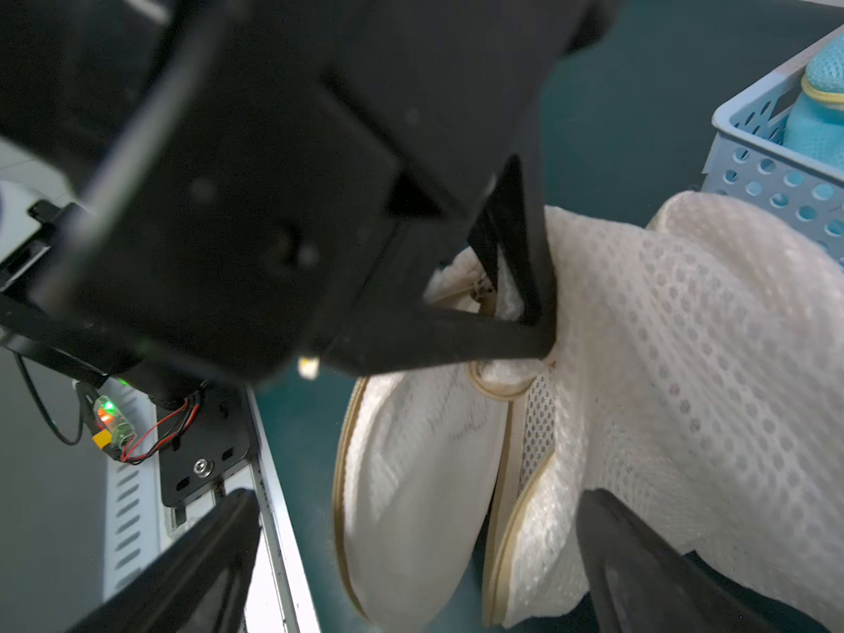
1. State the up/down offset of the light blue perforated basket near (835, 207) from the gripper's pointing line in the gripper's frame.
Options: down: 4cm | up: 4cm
up: 4cm
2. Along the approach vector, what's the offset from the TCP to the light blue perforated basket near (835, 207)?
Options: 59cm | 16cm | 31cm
16cm
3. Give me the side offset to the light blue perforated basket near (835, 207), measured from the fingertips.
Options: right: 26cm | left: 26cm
right: 26cm
